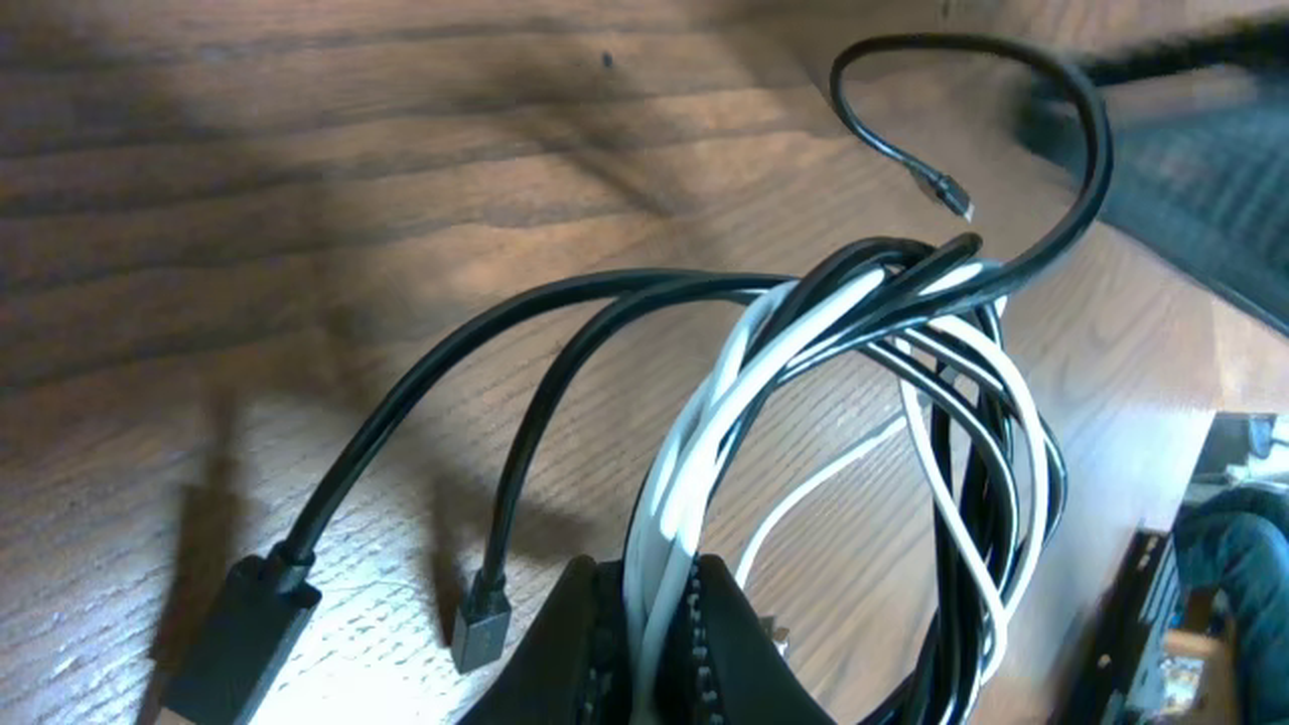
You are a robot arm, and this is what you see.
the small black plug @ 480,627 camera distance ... 14.8 centimeters.
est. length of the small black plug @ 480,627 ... 2.0 centimeters.
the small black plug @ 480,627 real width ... 1.3 centimeters.
